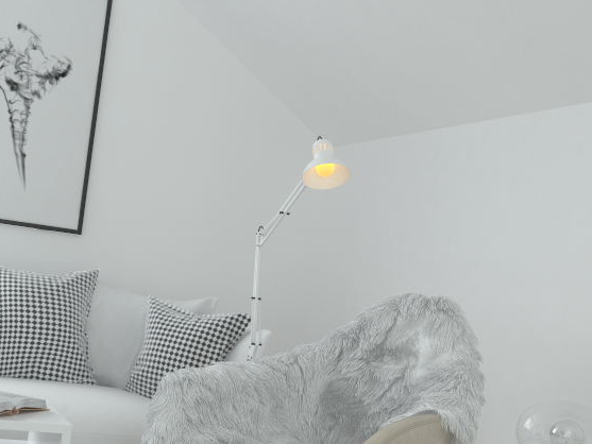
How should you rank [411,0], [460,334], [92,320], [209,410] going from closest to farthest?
[209,410] < [460,334] < [411,0] < [92,320]

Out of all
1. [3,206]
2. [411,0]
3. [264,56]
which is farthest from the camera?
[264,56]

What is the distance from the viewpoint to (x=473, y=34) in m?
3.12

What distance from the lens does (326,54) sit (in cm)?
385

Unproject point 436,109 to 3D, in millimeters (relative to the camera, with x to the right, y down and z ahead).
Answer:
(526, -421, 3669)

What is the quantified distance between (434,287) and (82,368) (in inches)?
54.0

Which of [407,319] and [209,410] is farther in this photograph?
[407,319]

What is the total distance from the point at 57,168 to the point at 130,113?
415 mm

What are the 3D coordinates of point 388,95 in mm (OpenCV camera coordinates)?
(360, -497, 3806)

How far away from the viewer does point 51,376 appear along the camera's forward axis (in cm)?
343

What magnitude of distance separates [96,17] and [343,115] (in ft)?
3.82

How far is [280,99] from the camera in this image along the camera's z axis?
450cm

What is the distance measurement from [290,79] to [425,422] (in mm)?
2357

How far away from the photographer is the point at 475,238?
3451 mm

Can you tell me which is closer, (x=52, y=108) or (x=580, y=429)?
(x=580, y=429)

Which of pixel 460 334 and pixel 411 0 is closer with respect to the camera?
pixel 460 334

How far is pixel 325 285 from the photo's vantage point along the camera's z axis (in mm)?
4429

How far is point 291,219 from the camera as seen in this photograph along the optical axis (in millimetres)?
4535

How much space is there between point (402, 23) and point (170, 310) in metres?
1.33

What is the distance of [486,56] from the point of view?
3179 millimetres

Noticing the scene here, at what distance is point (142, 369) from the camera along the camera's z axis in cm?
345

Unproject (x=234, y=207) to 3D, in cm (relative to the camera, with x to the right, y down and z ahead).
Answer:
(-29, -7, 441)

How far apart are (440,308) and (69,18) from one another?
2.26m
